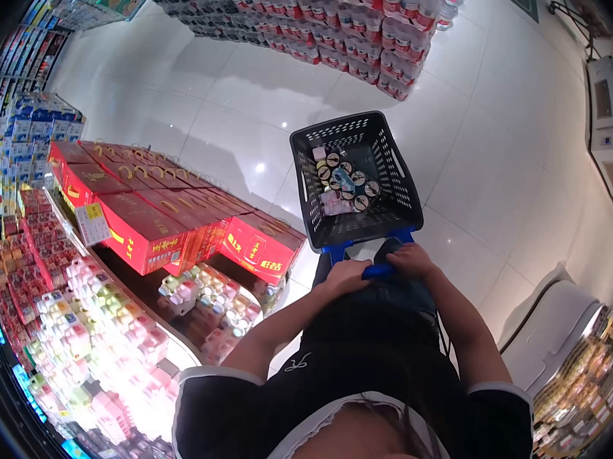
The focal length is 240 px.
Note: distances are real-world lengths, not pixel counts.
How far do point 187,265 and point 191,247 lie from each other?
96mm

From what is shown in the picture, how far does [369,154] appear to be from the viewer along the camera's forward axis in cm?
116.0

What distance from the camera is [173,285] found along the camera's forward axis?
77.1cm

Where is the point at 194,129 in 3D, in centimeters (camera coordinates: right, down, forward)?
(-81.6, -72.2, 146.0)

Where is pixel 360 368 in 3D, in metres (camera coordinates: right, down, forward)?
(0.102, 0.266, 0.387)

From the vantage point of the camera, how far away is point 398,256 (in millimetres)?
502

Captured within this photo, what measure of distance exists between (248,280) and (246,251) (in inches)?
14.57

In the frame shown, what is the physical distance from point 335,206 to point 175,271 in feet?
2.346

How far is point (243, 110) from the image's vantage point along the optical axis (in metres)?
1.426

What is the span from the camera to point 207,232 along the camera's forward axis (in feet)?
2.874

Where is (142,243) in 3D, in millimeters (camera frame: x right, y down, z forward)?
(-455, 39, 539)

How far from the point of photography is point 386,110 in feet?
3.789

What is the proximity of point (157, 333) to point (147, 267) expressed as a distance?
20.6cm

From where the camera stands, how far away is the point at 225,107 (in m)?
1.369

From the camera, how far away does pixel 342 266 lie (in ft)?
1.747

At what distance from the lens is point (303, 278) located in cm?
144.9

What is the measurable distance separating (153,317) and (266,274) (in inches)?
22.54

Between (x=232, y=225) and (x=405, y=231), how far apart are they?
757 millimetres
